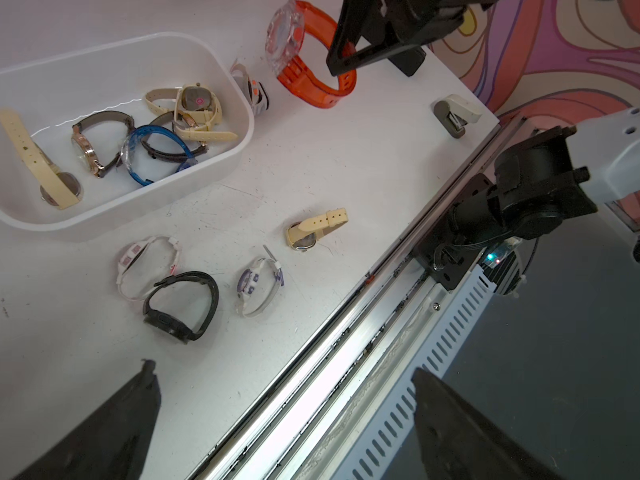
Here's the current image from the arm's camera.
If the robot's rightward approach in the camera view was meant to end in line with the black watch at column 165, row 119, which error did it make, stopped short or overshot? overshot
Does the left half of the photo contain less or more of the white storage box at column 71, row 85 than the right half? more
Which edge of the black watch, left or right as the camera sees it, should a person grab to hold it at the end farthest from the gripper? left
